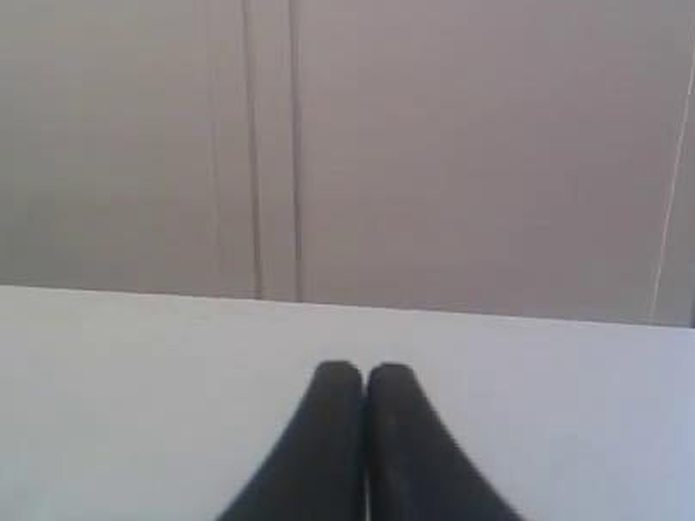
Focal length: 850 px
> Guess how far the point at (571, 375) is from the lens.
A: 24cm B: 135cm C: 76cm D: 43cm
C
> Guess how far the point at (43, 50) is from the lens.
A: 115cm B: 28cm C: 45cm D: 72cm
A
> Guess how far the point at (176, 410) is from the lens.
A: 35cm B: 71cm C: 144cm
B
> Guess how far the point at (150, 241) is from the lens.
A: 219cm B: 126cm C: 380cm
B
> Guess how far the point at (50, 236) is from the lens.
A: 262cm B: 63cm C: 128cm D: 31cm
C
